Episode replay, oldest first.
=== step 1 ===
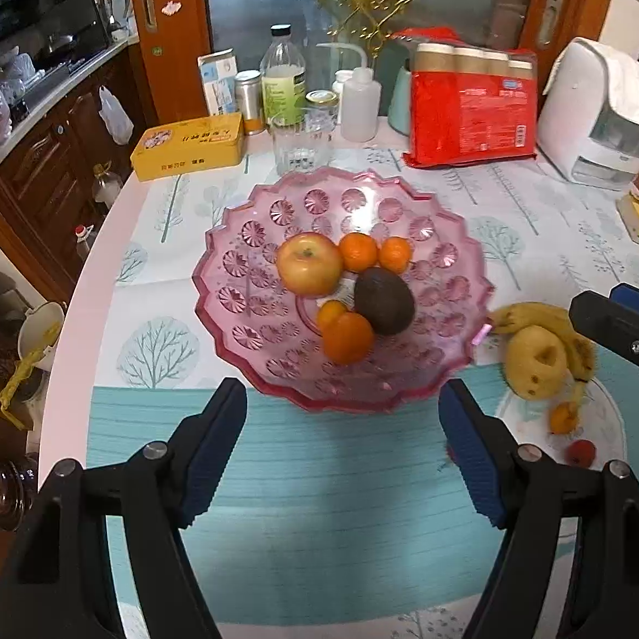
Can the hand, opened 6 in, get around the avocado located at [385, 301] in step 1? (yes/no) Yes.
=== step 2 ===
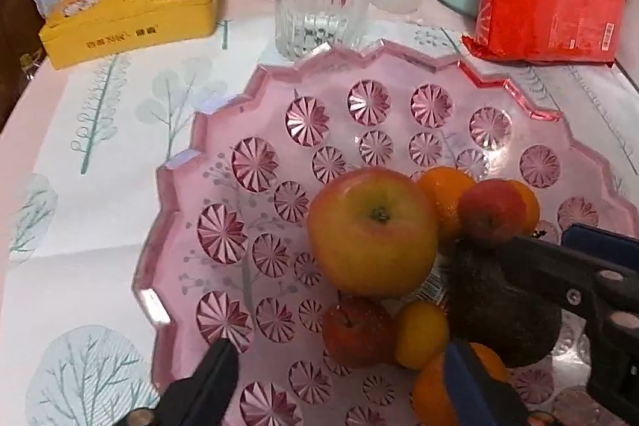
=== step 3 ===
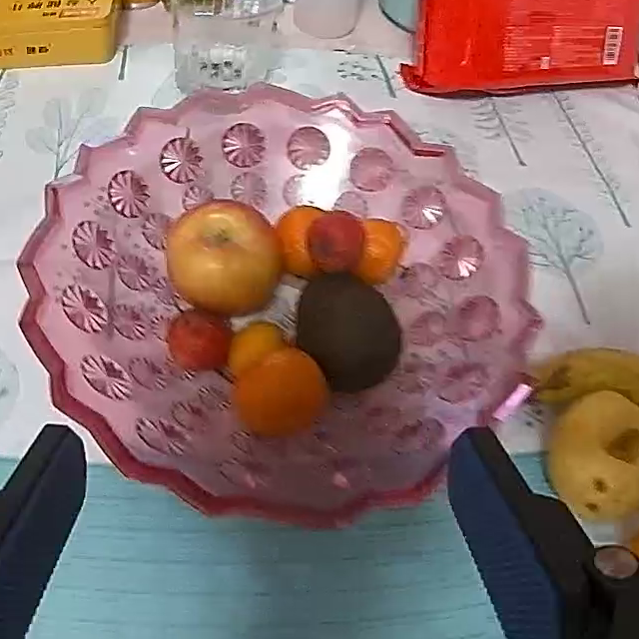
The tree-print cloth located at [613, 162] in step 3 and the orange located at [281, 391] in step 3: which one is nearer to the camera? The orange.
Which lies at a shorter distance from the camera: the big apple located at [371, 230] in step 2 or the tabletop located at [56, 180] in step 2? The big apple.
